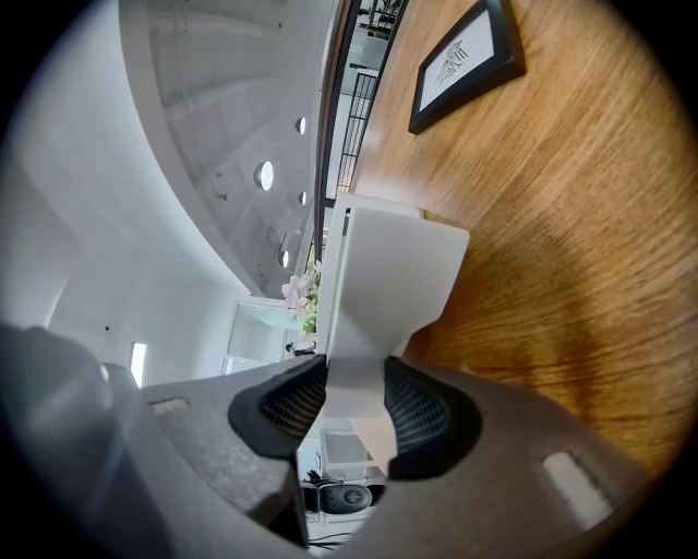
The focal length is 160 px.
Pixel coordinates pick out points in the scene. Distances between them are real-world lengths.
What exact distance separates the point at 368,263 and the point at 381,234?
0.018m

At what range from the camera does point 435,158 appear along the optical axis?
13.0 cm

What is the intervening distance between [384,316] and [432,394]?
0.171 feet

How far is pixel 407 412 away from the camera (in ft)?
0.249

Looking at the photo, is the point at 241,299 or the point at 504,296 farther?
the point at 241,299

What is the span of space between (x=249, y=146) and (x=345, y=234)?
5105 millimetres

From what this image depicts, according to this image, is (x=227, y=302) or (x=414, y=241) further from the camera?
(x=227, y=302)

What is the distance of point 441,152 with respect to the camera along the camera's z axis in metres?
0.120

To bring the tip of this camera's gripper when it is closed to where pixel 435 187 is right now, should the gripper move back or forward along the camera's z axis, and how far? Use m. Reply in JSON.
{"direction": "forward", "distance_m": 0.025}

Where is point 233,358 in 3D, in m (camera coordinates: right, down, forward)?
(-1.990, 1.386, 2.271)

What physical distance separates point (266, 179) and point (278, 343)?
337.3cm

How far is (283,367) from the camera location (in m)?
0.081

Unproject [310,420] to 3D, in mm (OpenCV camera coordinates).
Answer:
(-27, 95, 86)

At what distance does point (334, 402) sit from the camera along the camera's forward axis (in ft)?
0.381

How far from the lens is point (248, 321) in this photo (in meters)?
2.891

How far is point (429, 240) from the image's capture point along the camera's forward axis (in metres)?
0.089

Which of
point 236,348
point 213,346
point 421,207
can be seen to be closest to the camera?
point 421,207

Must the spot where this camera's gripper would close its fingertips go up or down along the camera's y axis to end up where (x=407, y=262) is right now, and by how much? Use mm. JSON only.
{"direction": "up", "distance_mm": 61}

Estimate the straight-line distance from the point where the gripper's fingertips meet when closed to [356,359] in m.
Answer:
0.011

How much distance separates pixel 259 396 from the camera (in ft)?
0.167

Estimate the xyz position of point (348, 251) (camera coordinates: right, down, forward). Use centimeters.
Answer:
(-0.2, -1.5, 9.4)

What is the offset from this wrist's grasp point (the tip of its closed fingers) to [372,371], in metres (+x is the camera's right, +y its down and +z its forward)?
(0.022, 0.016, 0.003)

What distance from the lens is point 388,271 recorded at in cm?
9.5

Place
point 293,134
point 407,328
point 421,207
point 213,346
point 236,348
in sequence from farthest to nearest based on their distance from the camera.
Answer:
point 293,134, point 236,348, point 213,346, point 421,207, point 407,328

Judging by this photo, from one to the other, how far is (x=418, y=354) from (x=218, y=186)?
4.032 meters

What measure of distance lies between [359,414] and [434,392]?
0.097 m

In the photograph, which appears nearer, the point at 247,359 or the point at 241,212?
the point at 247,359
